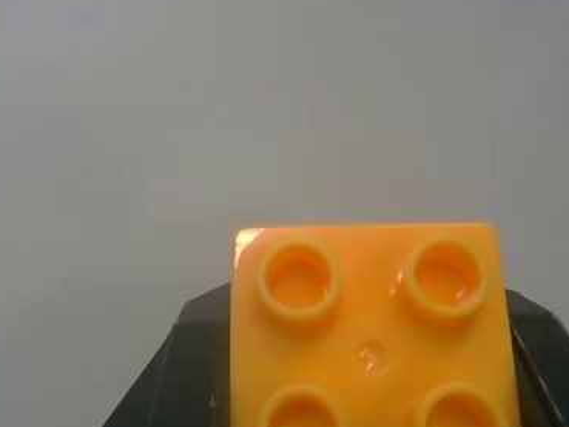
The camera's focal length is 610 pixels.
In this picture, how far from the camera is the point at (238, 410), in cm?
7.0 cm
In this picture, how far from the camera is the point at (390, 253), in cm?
7.5 cm
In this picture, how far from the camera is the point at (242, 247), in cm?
7.6 cm
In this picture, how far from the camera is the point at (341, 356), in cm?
7.2 cm
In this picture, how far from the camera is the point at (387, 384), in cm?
7.0 cm
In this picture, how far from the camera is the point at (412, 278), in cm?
7.2 cm
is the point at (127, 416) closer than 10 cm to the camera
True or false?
true
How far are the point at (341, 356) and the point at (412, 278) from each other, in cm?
1.3 cm
